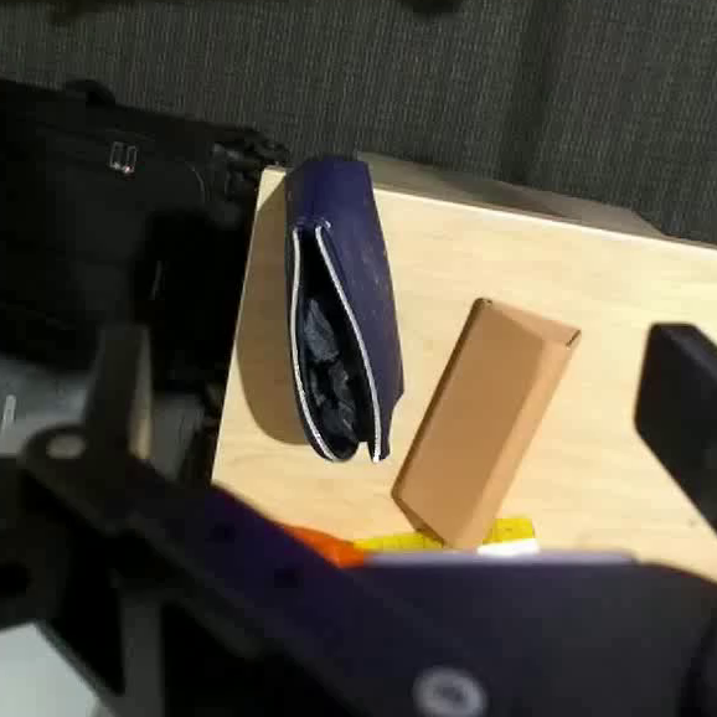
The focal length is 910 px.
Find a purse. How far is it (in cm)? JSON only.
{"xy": [338, 262], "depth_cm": 51.3}
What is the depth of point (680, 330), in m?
0.152
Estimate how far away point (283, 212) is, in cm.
64.3
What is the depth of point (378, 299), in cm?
55.5
